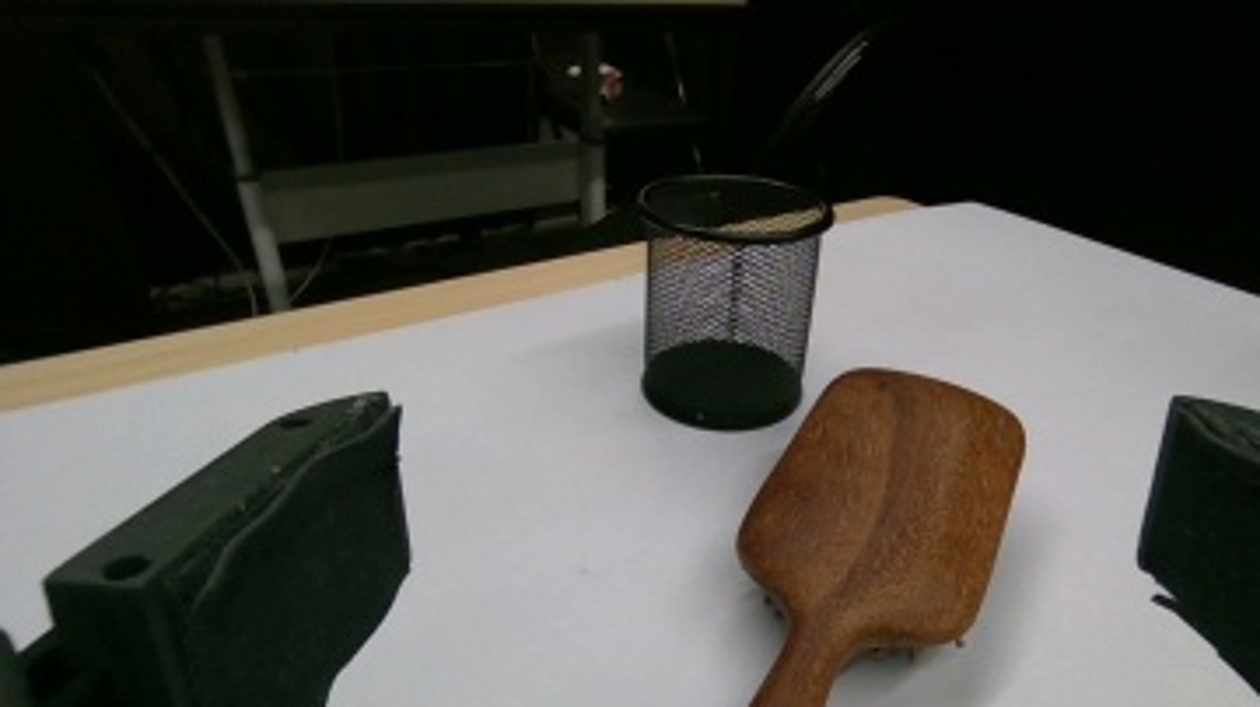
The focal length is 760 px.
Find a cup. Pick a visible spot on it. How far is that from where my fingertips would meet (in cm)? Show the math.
Where the fingertips would meet: at (793, 463), depth: about 11.2 cm
Cup: at (712, 365), depth: about 34.8 cm
Ahead = object depth - fingertip depth = 34.8 - 11.2 = 23.6 cm
Right of the fingertips: about -1.4 cm
Down from the fingertips: about -3.1 cm
Total distance = sqrt(ahead^2 + right^2 + down^2) = sqrt(23.6^2 + (-1.4)^2 + (-3.1)^2) = 23.8 cm
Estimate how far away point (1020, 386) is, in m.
0.420
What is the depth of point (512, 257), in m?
2.096
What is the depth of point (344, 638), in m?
0.077
